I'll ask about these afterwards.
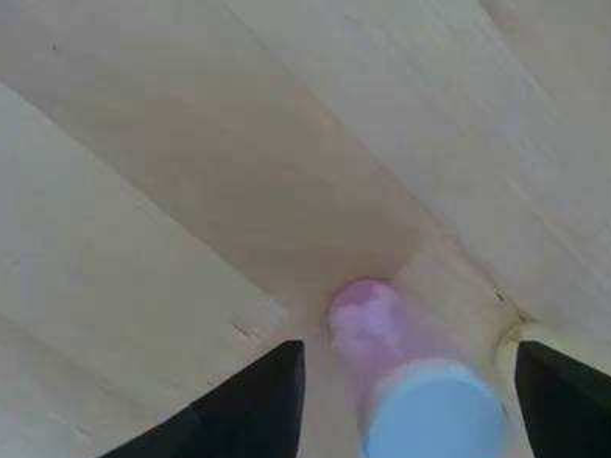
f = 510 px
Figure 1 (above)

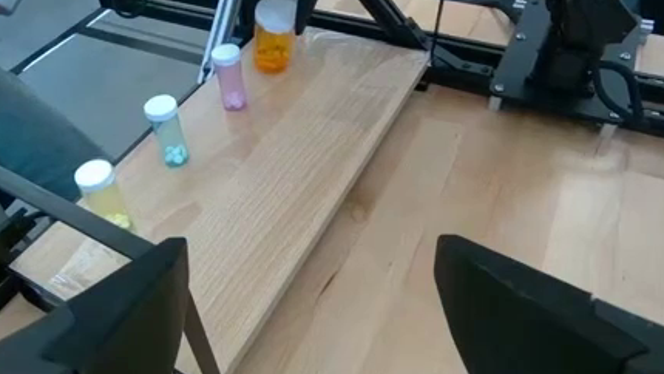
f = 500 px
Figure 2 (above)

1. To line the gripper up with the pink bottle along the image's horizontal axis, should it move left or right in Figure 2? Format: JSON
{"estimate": "left"}
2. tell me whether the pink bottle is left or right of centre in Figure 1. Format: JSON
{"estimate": "right"}
